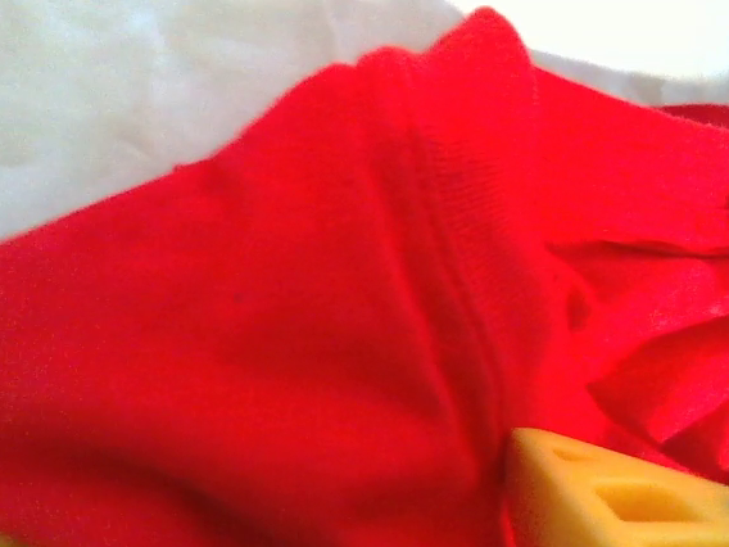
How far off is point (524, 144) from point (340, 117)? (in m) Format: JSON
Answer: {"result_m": 0.036}
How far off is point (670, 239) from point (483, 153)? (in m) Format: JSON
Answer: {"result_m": 0.063}
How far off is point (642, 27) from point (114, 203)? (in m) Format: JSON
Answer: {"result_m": 0.130}
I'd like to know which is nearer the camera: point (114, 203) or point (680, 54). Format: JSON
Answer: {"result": "point (114, 203)"}
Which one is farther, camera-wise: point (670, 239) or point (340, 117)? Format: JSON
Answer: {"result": "point (670, 239)"}
